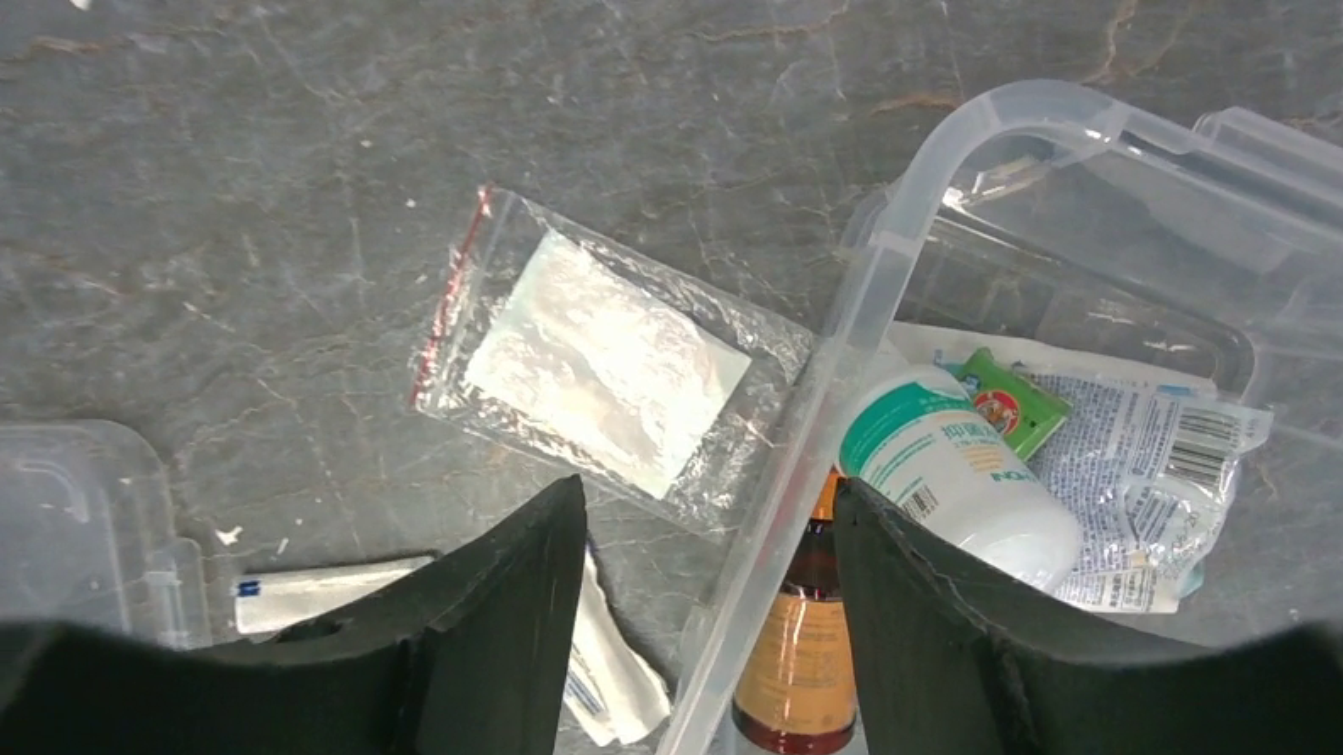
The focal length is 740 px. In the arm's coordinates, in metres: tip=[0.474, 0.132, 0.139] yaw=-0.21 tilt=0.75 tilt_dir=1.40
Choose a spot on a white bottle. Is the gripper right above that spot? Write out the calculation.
White bottle: pixel (921, 448)
Where the gripper would land: (724, 408)
Offset right in the picture ≈ 0.055 m
Offset up in the picture ≈ 0.000 m
Picture right, in the arm's axes = (cos(yaw), sin(yaw)) = (cos(-0.21), sin(-0.21)) = (0.978, -0.208)
Picture up, in the arm's axes = (-sin(yaw), cos(yaw)) = (0.208, 0.978)
Move = offset right × picture right + offset up × picture up = 0.055 × (0.978, -0.208) + 0.000 × (0.208, 0.978) = (0.054, -0.011) m
New position = tip + move = (0.474, 0.132) + (0.054, -0.011) = (0.528, 0.121) m
Distance to move = √(0.054² + (-0.011)²) = 0.055 m
Lined up (within 0.02 m)? 0.055 ≥ 0.02, so no
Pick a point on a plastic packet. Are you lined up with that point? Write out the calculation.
Plastic packet: pixel (596, 360)
Where the gripper would land: (724, 408)
Offset right in the picture ≈ -0.048 m
Offset up in the picture ≈ 0.018 m
Picture right, in the arm's axes = (cos(yaw), sin(yaw)) = (cos(-0.21), sin(-0.21)) = (0.978, -0.208)
Picture up, in the arm's axes = (-sin(yaw), cos(yaw)) = (0.208, 0.978)
Move = offset right × picture right + offset up × picture up = -0.048 × (0.978, -0.208) + 0.018 × (0.208, 0.978) = (-0.043, 0.028) m
New position = tip + move = (0.474, 0.132) + (-0.043, 0.028) = (0.431, 0.160) m
Distance to move = √((-0.043)² + 0.028²) = 0.051 m
Lined up (within 0.02 m)? 0.051 ≥ 0.02, so no
